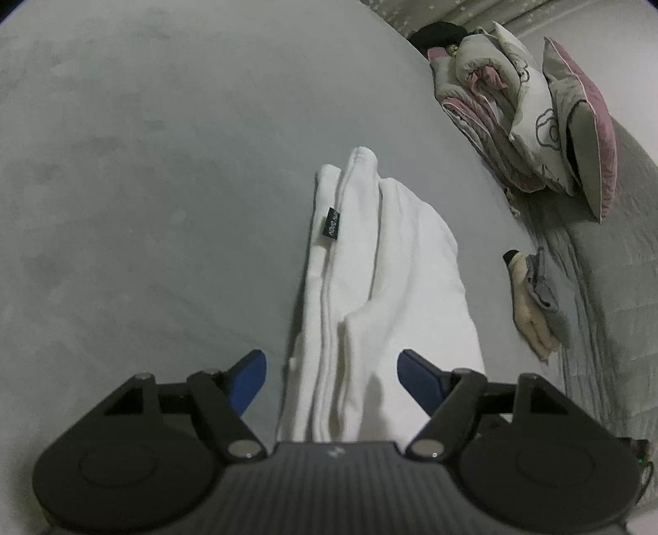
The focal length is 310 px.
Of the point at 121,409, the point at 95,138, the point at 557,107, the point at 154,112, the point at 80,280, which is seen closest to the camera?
the point at 121,409

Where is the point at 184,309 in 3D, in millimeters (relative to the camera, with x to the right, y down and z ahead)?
(-70, 19, 137)

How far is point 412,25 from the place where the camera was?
5.304ft

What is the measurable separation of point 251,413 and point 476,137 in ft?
3.138

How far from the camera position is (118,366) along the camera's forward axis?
0.106 meters

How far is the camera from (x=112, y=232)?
12.4 cm

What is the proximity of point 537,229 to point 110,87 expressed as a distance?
43.66 inches

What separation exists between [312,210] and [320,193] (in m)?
0.018

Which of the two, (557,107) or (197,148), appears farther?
(557,107)

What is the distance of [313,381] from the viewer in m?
0.145

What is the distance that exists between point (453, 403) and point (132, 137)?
205 mm

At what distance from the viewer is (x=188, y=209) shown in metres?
0.159

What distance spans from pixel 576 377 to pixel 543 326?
306 millimetres

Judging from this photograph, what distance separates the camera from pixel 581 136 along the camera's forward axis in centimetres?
58.1

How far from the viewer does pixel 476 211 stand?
533 millimetres

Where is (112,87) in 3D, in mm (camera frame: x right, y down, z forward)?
(-146, -124, 145)

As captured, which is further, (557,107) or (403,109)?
(557,107)

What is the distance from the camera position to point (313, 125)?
0.275 meters

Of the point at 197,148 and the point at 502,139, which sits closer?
the point at 197,148

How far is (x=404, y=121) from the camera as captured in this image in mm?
465

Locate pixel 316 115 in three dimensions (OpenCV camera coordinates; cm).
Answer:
(-1.3, -15.4, 28.7)

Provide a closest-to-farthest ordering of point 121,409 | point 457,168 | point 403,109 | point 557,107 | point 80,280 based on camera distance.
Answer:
1. point 121,409
2. point 80,280
3. point 403,109
4. point 457,168
5. point 557,107

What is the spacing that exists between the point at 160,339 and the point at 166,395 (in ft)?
0.181
